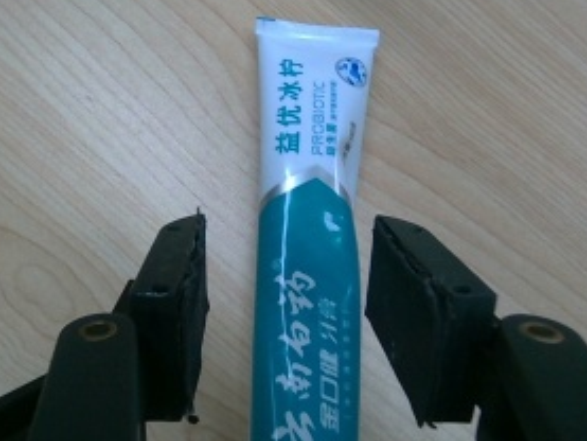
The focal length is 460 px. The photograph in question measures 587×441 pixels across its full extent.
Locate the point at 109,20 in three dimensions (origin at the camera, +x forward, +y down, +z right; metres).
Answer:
(0.175, -0.079, -0.073)

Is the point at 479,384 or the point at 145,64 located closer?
the point at 479,384

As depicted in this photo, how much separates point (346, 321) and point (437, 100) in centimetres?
9.6

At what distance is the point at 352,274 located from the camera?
0.147 meters

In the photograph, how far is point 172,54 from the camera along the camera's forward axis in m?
0.175

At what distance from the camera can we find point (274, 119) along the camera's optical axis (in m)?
0.155

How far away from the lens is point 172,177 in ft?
0.537

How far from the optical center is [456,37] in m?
0.191

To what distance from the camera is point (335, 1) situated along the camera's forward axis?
189 millimetres

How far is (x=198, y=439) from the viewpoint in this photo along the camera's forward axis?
0.147 meters

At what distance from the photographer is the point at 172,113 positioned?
169 mm

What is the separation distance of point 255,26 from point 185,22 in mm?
28

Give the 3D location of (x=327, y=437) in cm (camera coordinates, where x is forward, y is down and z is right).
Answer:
(13.1, 6.1, 0.9)

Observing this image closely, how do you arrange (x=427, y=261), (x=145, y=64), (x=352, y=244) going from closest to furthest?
(x=427, y=261) → (x=352, y=244) → (x=145, y=64)

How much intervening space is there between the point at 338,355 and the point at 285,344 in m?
0.016

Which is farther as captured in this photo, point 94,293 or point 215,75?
point 215,75

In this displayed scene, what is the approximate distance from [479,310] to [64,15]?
18.2 centimetres

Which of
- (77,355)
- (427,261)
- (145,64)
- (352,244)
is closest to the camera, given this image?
(77,355)

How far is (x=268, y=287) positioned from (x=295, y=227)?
0.066 ft

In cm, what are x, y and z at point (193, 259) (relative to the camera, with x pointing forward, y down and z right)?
(8.4, 0.7, -1.8)

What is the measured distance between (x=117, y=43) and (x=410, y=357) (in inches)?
6.18

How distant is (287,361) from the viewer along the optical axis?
134mm

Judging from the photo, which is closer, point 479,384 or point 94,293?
point 479,384
